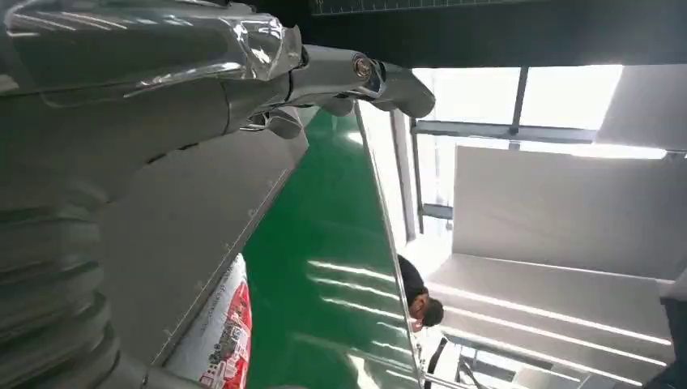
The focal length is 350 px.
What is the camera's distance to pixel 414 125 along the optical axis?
11.336 ft
